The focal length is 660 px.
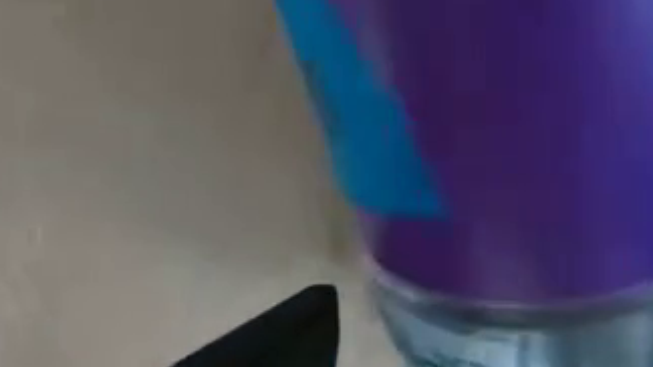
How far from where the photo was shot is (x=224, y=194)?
0.364ft

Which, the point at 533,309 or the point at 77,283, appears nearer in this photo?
the point at 533,309

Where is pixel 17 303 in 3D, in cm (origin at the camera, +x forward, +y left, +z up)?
(13.1, 5.5, -2.2)

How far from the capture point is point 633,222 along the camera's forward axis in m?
0.058

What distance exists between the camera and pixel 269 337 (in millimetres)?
87

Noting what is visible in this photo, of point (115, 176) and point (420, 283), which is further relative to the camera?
point (115, 176)

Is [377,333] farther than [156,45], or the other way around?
[377,333]

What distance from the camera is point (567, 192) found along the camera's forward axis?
57 millimetres

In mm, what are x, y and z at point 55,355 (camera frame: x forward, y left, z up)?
(138, 51, -33)

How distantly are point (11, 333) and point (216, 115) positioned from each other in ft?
0.215

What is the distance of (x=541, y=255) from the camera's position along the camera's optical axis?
0.199 ft

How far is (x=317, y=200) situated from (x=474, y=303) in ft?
0.151

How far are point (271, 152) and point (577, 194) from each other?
5.7cm

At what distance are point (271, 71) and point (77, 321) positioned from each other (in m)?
0.065

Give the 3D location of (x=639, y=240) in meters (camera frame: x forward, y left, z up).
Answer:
(0.059, -0.030, -0.006)

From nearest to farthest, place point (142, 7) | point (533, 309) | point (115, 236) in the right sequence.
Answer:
1. point (533, 309)
2. point (142, 7)
3. point (115, 236)

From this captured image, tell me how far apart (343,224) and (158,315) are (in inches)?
1.63

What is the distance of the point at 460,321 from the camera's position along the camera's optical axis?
0.224ft

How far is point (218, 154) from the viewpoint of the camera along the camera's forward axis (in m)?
0.107

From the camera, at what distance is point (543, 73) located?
53 millimetres

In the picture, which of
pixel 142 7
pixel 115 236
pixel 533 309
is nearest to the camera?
pixel 533 309

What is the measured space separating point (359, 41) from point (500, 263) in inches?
0.99

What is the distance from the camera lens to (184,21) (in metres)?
0.097
